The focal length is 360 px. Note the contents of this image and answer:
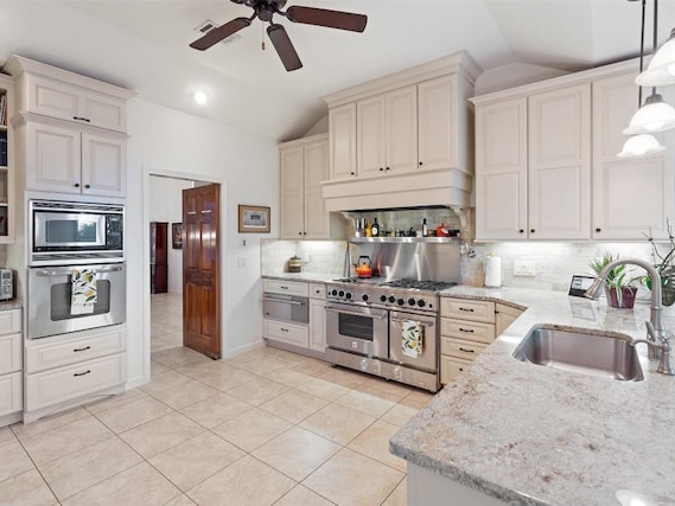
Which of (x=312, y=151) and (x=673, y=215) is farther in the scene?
(x=312, y=151)

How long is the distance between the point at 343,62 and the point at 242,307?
304cm

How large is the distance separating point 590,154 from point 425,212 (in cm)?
157

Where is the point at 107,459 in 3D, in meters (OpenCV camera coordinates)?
(-1.53, 1.37, 2.33)

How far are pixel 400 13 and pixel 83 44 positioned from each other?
100 inches

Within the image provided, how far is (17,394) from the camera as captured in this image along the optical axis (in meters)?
2.71

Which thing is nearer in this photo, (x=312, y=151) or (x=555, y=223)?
(x=555, y=223)

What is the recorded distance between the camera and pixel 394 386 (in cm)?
354

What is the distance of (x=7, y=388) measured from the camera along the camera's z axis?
267 centimetres

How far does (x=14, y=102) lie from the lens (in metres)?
2.85

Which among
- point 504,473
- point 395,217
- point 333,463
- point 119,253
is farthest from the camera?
point 395,217

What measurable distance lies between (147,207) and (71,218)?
697 mm

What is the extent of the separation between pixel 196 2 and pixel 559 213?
327 centimetres

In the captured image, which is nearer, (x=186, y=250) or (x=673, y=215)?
(x=673, y=215)

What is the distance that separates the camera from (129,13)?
2.71 m

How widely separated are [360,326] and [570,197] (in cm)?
221

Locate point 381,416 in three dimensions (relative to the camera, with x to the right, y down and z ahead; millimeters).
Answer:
(355, 1338, 2945)

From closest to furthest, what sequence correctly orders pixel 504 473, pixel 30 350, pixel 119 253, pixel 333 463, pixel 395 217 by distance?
pixel 504 473 → pixel 333 463 → pixel 30 350 → pixel 119 253 → pixel 395 217

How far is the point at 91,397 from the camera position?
10.3 feet

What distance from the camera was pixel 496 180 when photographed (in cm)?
332

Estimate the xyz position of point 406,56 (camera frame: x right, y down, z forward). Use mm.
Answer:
(620, -1786, 3276)

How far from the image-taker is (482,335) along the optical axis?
3.12 metres

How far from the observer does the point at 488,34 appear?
9.80ft
